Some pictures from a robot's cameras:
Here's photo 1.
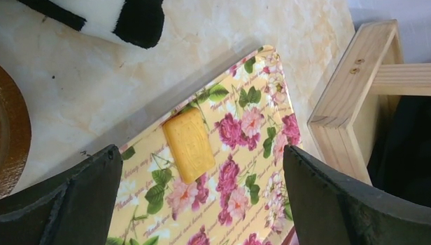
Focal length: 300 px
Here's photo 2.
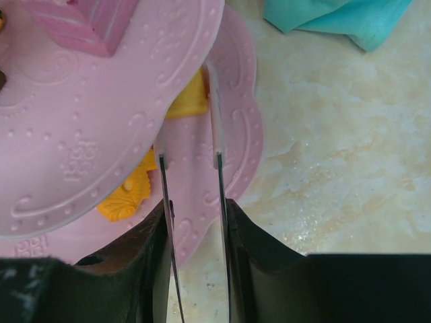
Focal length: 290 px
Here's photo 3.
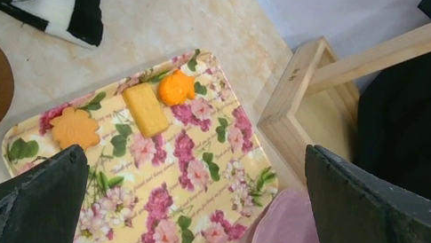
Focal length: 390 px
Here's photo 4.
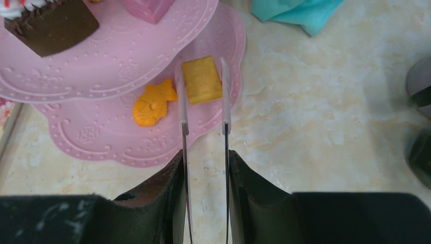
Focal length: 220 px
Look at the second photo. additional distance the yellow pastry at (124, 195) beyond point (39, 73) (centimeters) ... 7
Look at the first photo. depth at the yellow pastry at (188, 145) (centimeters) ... 25
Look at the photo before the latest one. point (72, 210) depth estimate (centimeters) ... 13
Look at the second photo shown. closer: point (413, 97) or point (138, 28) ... point (138, 28)
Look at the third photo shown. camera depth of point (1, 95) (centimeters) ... 30
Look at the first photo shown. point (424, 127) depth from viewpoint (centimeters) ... 56
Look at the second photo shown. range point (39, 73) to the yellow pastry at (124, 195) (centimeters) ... 10
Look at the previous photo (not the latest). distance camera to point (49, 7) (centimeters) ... 34
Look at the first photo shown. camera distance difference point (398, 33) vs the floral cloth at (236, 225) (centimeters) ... 19
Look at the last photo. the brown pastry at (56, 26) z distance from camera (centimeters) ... 14
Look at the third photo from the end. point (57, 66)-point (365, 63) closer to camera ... point (57, 66)
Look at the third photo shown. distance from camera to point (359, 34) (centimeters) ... 68
